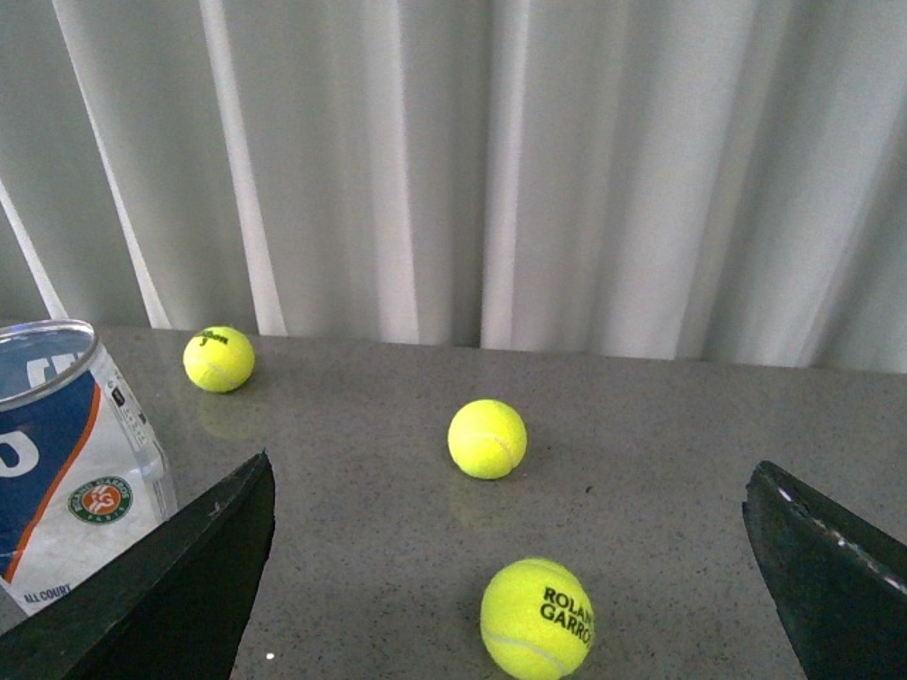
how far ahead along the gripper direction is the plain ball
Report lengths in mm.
290
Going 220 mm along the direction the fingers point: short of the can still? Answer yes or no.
no
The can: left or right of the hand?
left
